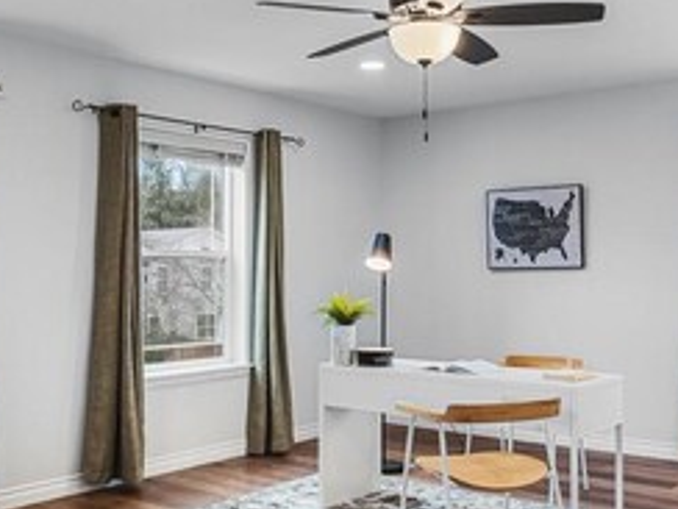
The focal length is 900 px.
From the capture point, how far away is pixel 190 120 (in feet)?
19.0

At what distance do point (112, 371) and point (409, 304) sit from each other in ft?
9.13

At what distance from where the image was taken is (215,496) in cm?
501

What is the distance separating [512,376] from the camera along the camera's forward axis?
4.16 m

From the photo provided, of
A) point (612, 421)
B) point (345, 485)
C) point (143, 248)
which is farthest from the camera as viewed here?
point (143, 248)

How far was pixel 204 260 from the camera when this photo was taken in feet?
20.0

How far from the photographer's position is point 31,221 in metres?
4.95

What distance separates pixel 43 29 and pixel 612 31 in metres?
2.96

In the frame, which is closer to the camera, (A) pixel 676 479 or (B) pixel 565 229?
(A) pixel 676 479

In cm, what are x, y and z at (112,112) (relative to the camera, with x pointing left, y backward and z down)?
(131, -526, -82)

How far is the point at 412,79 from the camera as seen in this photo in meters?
5.82

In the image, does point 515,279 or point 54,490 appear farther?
point 515,279

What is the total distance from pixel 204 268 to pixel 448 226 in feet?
6.57

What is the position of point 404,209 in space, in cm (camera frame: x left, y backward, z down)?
(-53, -725, -36)

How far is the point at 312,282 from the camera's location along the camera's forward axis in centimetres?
671

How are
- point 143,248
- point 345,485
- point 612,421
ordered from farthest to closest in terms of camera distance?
point 143,248 → point 345,485 → point 612,421

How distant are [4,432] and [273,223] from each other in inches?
87.1

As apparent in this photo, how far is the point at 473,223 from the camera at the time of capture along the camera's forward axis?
6861 millimetres

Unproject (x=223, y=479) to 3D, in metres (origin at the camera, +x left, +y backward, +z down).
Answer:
(0.69, -5.43, 1.35)

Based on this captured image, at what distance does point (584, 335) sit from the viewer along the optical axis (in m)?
6.26

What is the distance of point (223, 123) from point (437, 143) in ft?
6.05

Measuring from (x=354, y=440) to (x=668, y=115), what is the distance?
302 centimetres

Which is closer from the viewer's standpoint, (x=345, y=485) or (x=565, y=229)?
(x=345, y=485)
